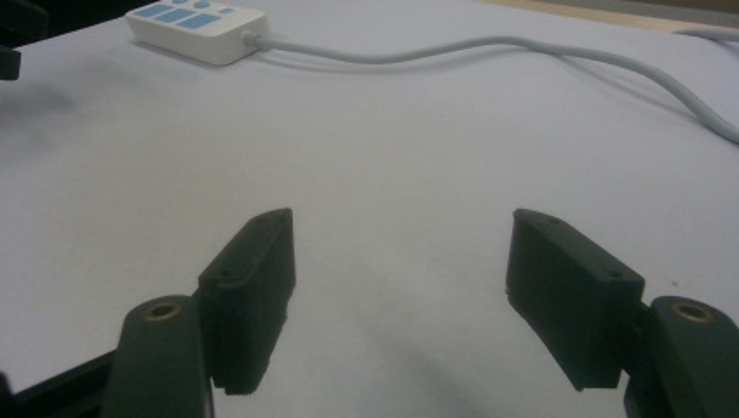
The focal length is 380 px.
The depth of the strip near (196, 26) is 35.2 centimetres.
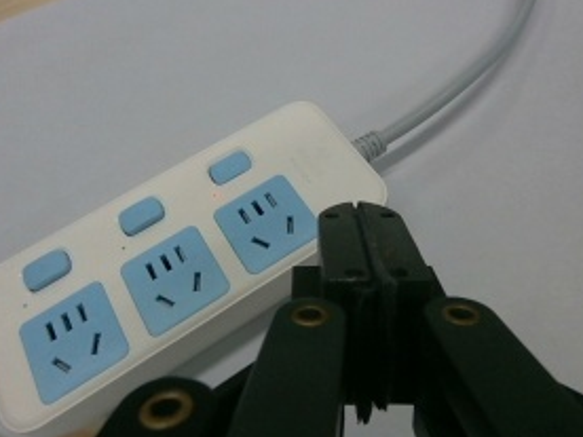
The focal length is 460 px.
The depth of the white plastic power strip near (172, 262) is 18.4 centimetres.
